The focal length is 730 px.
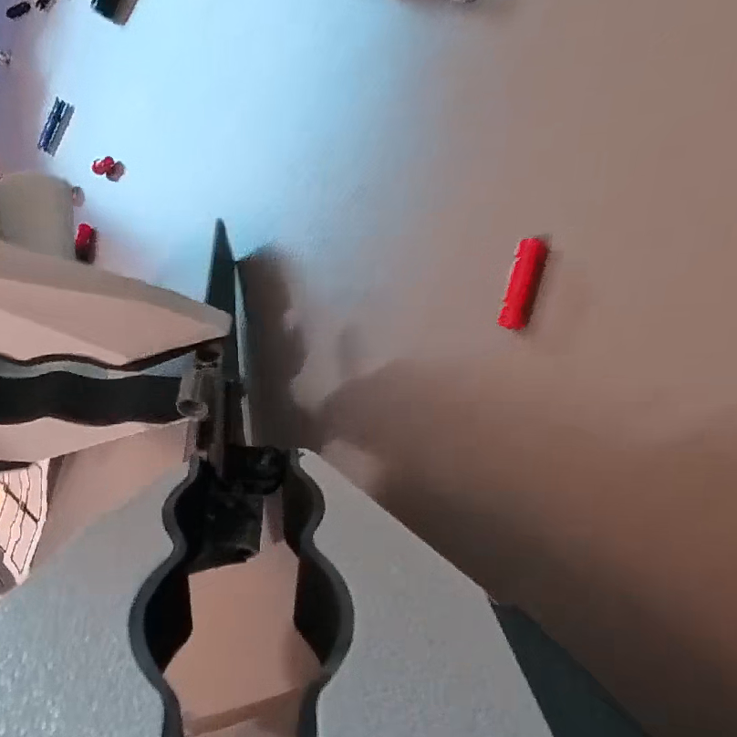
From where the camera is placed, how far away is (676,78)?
14.0 centimetres

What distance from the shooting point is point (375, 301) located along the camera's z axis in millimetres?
173

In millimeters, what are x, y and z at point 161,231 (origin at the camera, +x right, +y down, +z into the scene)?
(-71, -42, 252)

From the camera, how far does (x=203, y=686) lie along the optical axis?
6.90 inches

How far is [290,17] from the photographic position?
22.8cm

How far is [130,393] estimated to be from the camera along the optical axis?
0.626 feet

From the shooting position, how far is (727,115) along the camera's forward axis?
0.432ft

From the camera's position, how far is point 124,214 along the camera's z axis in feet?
0.907

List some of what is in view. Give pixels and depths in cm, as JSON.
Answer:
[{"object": "table", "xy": [694, 138], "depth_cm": 13.4}, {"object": "red pin", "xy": [524, 279], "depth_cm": 14.2}, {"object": "panel", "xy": [224, 308], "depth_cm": 19.2}]

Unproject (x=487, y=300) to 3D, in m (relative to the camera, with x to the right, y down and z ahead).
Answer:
(0.020, -0.010, 0.151)

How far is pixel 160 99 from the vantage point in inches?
10.91
